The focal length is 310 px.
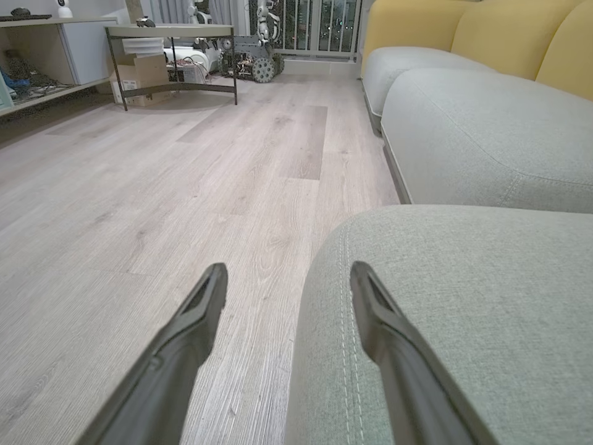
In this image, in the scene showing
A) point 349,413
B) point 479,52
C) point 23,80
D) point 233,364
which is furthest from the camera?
point 479,52

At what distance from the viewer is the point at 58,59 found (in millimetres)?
1641

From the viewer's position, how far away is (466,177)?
22.81 inches

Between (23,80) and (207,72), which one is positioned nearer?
(23,80)

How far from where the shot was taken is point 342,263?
0.299 metres

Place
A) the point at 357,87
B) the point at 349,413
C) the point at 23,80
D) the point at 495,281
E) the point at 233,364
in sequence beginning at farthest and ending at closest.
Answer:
the point at 357,87 → the point at 23,80 → the point at 233,364 → the point at 495,281 → the point at 349,413

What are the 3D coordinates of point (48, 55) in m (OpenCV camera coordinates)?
(-1.385, -0.936, 1.638)

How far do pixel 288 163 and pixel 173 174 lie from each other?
0.468m

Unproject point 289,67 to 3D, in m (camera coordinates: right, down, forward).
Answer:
(-0.074, -1.657, 3.286)

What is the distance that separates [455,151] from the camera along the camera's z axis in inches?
25.38

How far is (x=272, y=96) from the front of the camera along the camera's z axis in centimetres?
237.1

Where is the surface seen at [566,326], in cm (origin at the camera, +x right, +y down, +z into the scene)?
(18.4, 7.1, 21.2)

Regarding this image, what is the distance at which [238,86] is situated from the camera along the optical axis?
2610 mm

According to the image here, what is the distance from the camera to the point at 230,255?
80.6cm

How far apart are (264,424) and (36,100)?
6.044 feet

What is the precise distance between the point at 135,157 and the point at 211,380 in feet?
3.649

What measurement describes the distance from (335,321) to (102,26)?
2.336 metres

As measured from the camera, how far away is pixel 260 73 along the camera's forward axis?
2801 millimetres

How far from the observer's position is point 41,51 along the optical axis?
1633mm

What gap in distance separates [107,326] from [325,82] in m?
2.777

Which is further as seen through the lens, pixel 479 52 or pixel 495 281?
pixel 479 52

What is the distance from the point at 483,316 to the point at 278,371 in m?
0.424

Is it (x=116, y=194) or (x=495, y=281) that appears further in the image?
(x=116, y=194)
